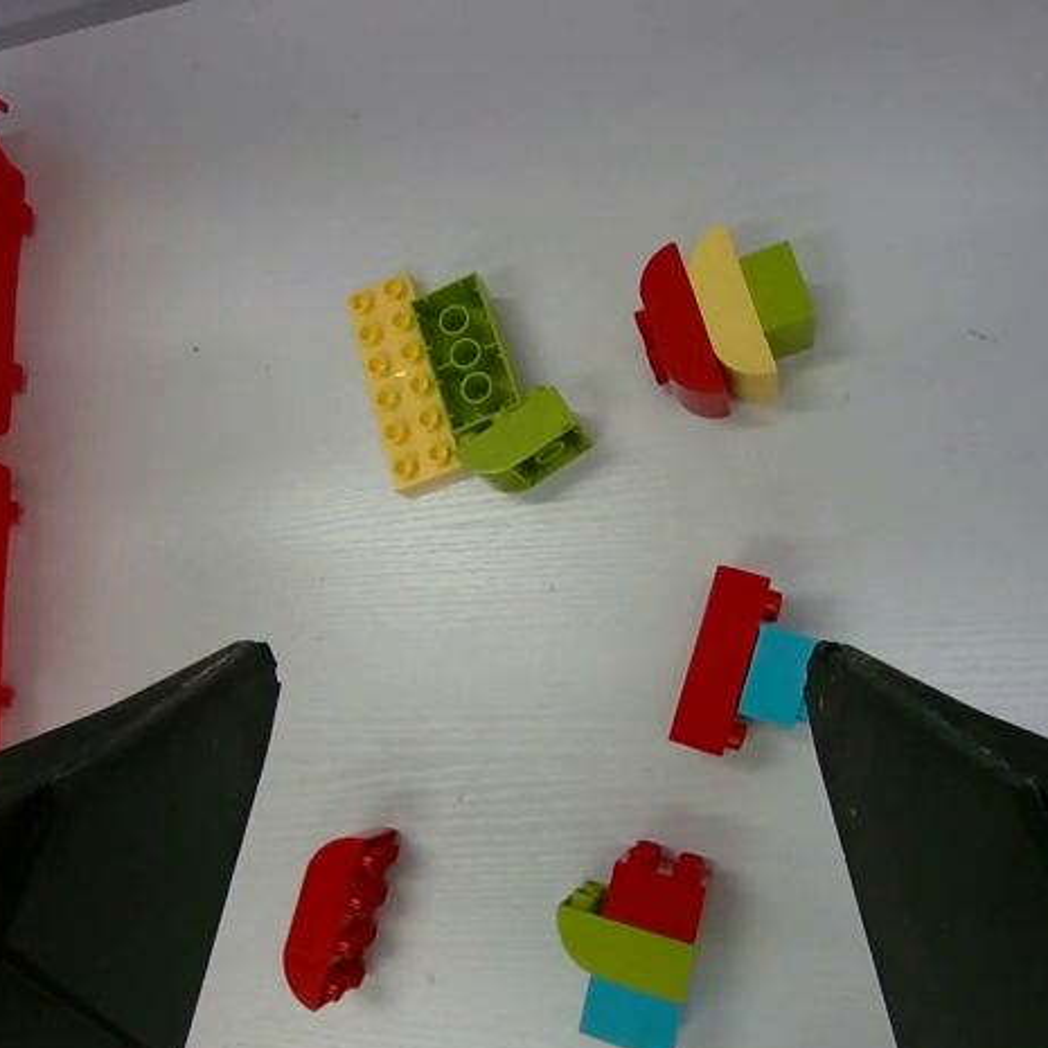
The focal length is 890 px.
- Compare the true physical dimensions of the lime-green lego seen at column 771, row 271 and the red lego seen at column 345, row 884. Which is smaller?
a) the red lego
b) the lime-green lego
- b) the lime-green lego
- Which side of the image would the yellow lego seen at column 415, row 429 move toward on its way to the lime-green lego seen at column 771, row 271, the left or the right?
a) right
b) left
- a) right
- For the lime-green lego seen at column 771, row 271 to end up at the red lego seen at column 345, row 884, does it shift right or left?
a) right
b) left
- b) left
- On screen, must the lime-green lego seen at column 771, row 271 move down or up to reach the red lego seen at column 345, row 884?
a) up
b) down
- b) down
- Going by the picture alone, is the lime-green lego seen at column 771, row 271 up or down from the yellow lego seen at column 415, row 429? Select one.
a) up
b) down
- a) up
